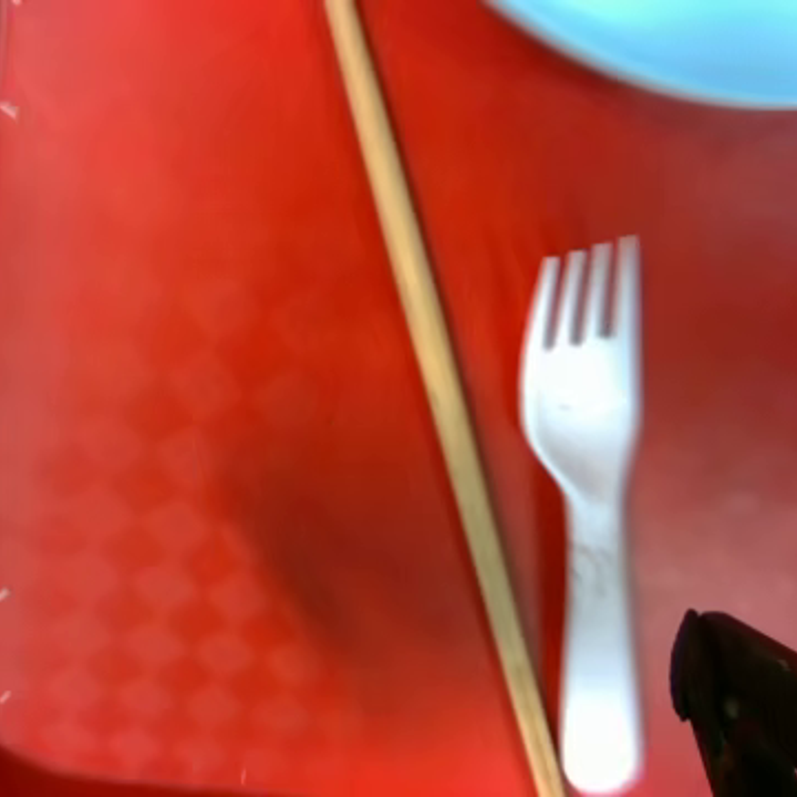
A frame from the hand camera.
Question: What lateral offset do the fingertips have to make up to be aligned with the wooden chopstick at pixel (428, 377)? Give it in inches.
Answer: Measured left/right from the fingertips, the wooden chopstick at pixel (428, 377) sits 0.8in right.

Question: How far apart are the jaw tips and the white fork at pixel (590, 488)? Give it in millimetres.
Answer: Distance from the claw tips to the white fork at pixel (590, 488) is estimated at 93mm.

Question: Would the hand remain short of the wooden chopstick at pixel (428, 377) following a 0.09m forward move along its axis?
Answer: no

